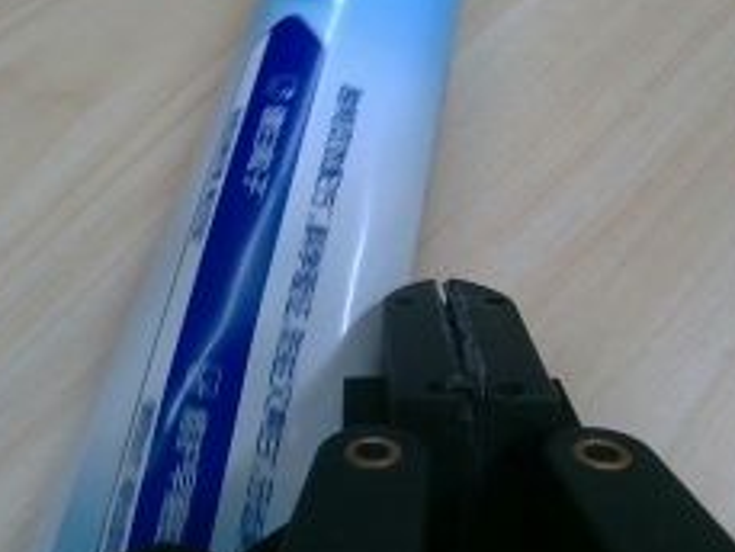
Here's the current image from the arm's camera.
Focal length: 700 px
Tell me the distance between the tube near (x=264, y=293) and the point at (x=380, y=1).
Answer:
About 6.3 cm apart.
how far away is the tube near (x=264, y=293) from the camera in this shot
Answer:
Looks like 11.6 cm.
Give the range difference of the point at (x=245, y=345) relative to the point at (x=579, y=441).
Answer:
by 4.0 cm
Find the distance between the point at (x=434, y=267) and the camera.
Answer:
13.6 cm or so.
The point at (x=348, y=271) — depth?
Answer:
I'd estimate 11.3 cm.
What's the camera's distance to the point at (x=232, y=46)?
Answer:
The depth is 15.6 cm.
